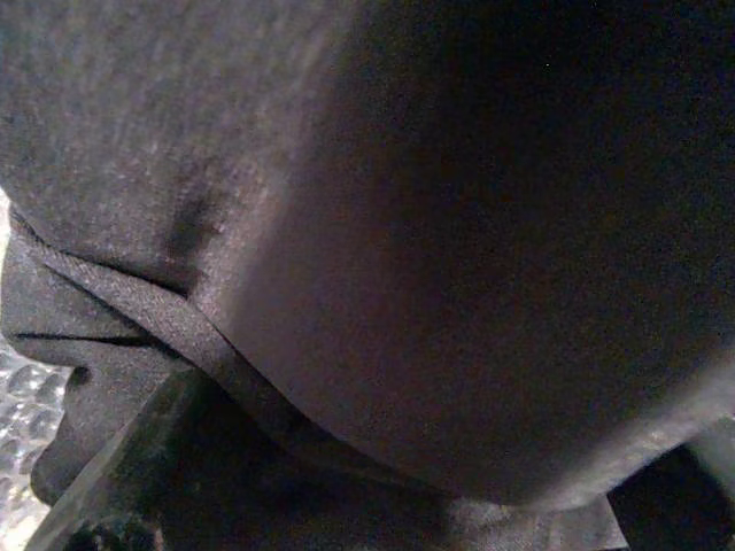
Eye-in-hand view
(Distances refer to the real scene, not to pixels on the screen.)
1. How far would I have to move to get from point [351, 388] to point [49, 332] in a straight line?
Measured in 3D, the distance from point [351, 388] to point [49, 332] is 0.058 m.
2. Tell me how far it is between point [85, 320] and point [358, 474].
Point [358, 474] lies at a distance from point [85, 320] of about 0.057 m.
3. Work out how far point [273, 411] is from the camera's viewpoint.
Judging by eye, point [273, 411] is 0.078 m from the camera.
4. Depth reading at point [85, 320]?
The camera is separated from point [85, 320] by 0.086 m.
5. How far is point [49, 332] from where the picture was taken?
The camera is separated from point [49, 332] by 0.085 m.
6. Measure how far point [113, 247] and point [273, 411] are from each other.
Between point [113, 247] and point [273, 411], the distance is 0.038 m.
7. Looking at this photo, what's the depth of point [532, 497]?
Along the camera's viewing axis, point [532, 497] is 0.071 m out.
